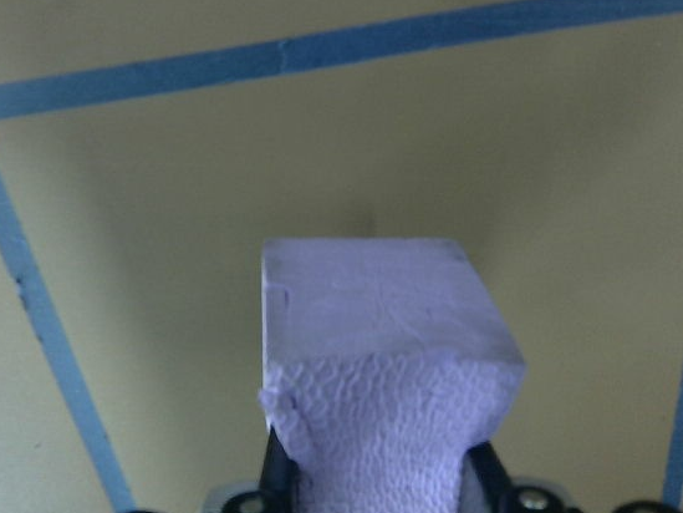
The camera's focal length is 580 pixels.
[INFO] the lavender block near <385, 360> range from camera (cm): 11.9
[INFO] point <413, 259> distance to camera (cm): 15.6
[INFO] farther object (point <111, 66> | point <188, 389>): point <188, 389>
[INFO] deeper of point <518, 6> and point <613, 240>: point <613, 240>
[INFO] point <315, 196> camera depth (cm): 18.7
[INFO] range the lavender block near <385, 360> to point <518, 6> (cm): 11.3
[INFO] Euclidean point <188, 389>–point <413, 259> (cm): 11.0
